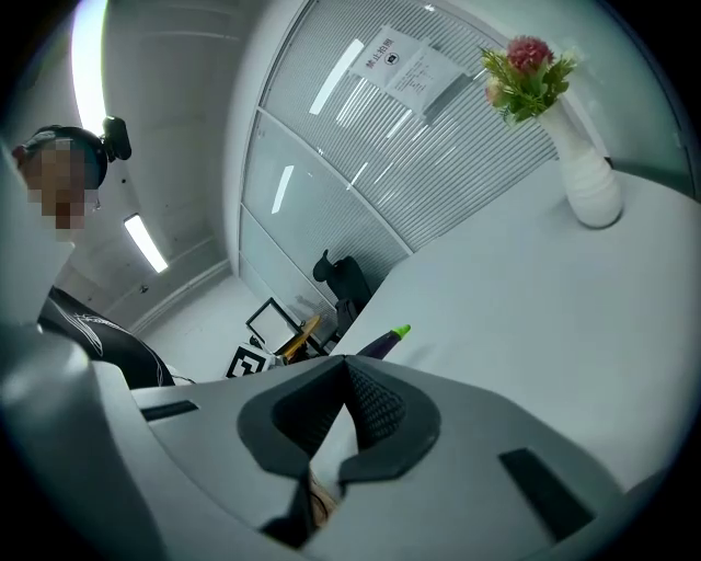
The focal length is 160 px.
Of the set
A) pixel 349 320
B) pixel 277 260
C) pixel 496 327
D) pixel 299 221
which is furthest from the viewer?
pixel 277 260

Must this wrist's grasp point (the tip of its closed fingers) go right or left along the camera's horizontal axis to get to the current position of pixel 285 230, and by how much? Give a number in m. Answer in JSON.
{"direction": "left", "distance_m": 0.649}

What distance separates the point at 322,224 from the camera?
1281 mm

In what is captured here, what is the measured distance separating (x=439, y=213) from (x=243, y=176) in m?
1.939

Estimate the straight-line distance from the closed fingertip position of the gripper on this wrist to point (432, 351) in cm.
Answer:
27.1

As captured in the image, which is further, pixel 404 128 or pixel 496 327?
pixel 404 128

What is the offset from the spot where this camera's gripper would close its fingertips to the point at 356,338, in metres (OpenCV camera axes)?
(0.034, 0.183, 0.521)

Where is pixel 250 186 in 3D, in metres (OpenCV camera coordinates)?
(-1.089, -0.998, 1.525)

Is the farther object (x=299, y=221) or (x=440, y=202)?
(x=299, y=221)

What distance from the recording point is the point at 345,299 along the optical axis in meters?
1.239

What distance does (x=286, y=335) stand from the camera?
150.5 cm

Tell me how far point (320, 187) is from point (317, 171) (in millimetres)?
118

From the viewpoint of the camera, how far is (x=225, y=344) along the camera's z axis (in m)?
2.842

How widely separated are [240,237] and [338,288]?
2022 millimetres

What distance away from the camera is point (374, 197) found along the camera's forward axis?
938 millimetres

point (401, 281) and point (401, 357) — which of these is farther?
point (401, 281)

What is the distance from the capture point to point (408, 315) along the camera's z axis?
1.582ft

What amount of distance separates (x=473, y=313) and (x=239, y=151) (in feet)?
7.218

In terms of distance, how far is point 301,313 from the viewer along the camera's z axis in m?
2.511

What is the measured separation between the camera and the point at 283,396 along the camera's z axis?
6.2 cm

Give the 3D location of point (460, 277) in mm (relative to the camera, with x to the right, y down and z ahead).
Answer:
(305, 0, 407)

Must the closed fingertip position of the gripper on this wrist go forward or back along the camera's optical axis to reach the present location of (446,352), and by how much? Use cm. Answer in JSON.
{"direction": "forward", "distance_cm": 15.7}

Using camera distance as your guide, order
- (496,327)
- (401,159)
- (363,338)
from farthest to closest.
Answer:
1. (401,159)
2. (363,338)
3. (496,327)

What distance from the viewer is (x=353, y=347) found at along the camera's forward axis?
22.55 inches

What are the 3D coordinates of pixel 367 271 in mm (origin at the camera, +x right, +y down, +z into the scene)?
(140, -52, 1296)

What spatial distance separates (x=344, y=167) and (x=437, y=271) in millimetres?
834

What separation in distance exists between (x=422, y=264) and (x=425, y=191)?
1.305ft
